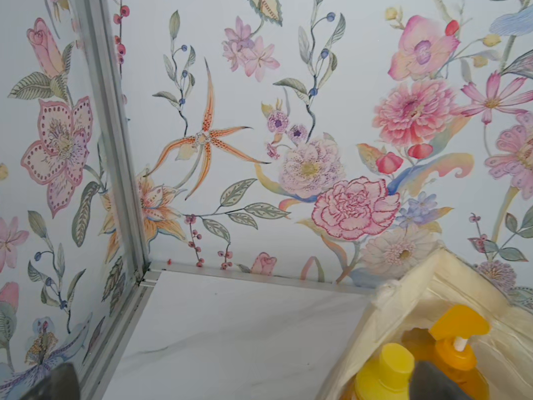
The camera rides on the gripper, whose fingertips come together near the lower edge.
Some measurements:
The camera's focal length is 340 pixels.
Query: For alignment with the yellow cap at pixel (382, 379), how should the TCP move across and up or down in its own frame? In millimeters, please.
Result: 119mm right, 182mm down
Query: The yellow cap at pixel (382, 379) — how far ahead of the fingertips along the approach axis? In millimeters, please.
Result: 131mm
